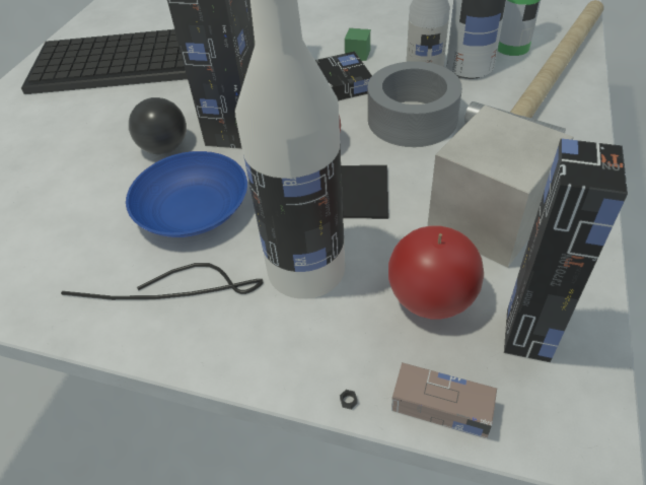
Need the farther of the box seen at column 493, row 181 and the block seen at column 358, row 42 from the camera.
The block
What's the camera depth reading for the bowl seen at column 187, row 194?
24.7 inches
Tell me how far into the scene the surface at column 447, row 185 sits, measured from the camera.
20.5 inches
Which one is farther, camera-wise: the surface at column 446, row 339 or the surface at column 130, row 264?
The surface at column 130, row 264
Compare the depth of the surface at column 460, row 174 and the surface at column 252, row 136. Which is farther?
The surface at column 460, row 174
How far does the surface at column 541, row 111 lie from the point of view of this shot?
27.5 inches
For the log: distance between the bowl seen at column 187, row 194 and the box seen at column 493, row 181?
12.9 inches
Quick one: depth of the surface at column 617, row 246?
21.6 inches
